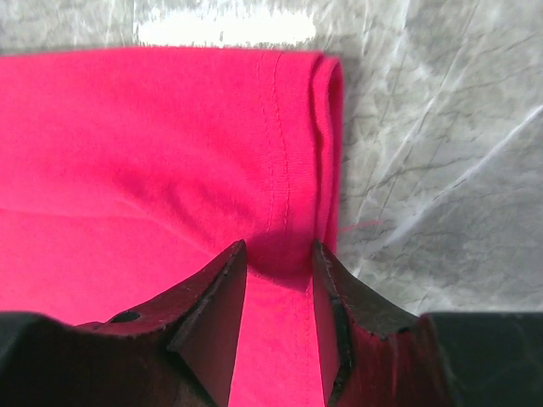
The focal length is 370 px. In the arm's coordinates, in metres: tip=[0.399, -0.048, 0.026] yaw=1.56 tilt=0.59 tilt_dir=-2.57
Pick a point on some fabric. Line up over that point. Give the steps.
Fabric: at (135, 160)
Spot straight below the gripper: (279, 248)
Offset right in the image ≈ -0.070 m
Offset up in the image ≈ 0.029 m
Image right, in the arm's axes = (cos(yaw), sin(yaw)) = (cos(1.56), sin(1.56)) = (0.011, 1.000)
Image up, in the arm's axes = (-sin(yaw), cos(yaw)) = (-1.000, 0.011)
Move = offset right * image right + offset up * image up = -0.070 * (0.011, 1.000) + 0.029 * (-1.000, 0.011) = (-0.030, -0.070) m
New position = tip + move = (0.399, -0.048) + (-0.030, -0.070) = (0.369, -0.118) m
Length of the move = sqrt((-0.030)^2 + (-0.070)^2) = 0.076 m
Lined up already (within 0.02 m)? 0.076 >= 0.02, so no
